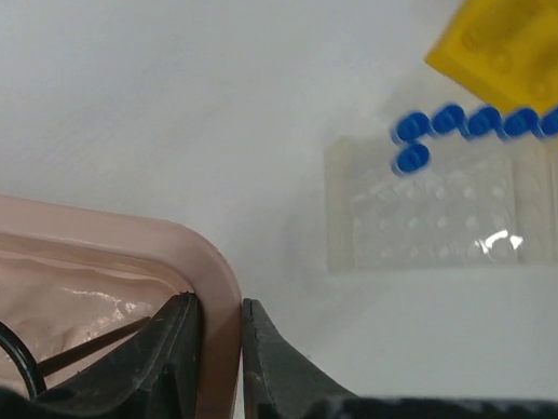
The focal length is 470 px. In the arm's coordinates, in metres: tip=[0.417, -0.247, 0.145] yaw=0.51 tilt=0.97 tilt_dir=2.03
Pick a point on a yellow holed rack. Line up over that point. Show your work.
Yellow holed rack: at (542, 49)
Where the gripper would land: (220, 306)
Offset right in the image ≈ 0.210 m
Offset up in the image ≈ 0.161 m
Image right, in the arm's axes = (cos(yaw), sin(yaw)) = (cos(0.51), sin(0.51)) = (0.873, 0.488)
Image up, in the arm's axes = (-sin(yaw), cos(yaw)) = (-0.488, 0.873)
Move = offset right * image right + offset up * image up = 0.210 * (0.873, 0.488) + 0.161 * (-0.488, 0.873) = (0.105, 0.243) m
Goal = tip + move = (0.417, -0.247) + (0.105, 0.243) = (0.522, -0.004) m
Distance to move = sqrt(0.105^2 + 0.243^2) = 0.265 m
Lined up before moving (within 0.02 m)? 0.265 >= 0.02, so no
